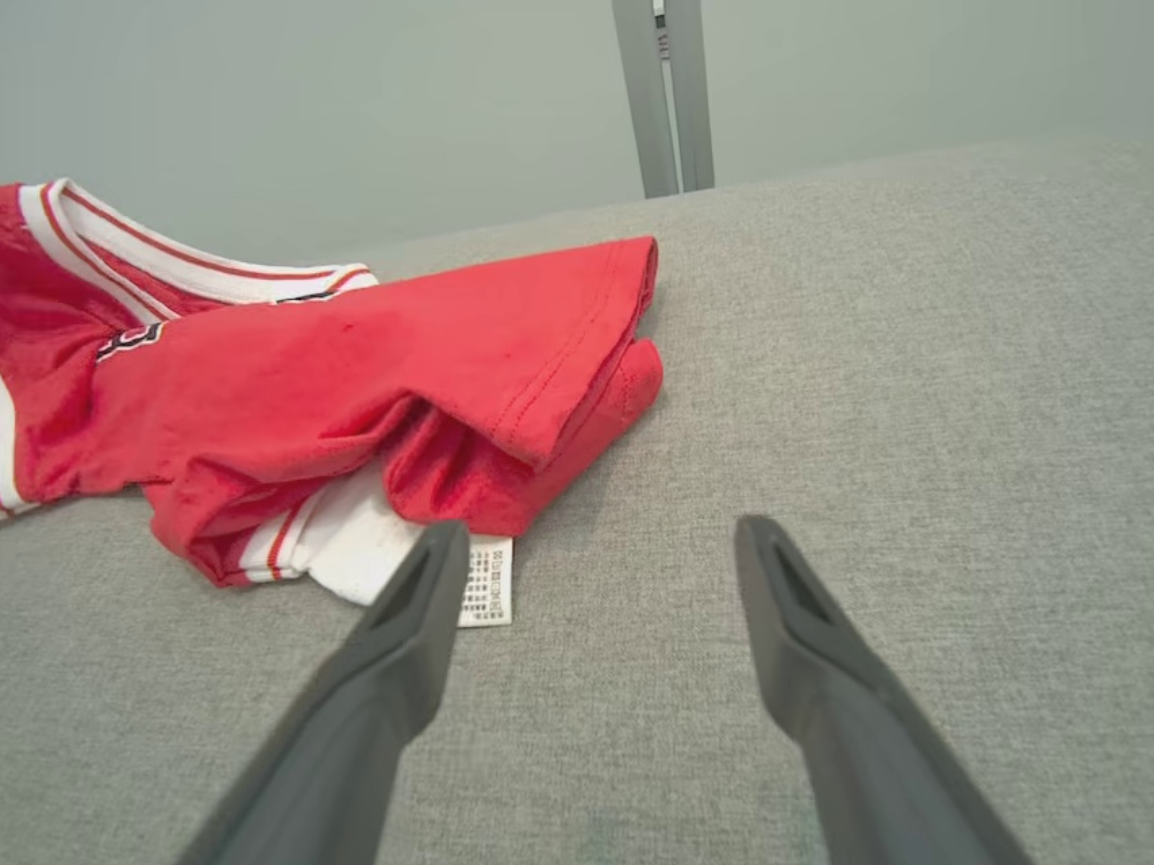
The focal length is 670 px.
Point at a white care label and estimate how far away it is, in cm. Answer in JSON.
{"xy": [489, 549], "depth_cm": 20.6}
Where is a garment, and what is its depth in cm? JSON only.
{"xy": [27, 360], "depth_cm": 31.3}
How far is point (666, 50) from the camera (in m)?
0.617
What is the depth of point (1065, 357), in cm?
22.4
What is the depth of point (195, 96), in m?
0.680
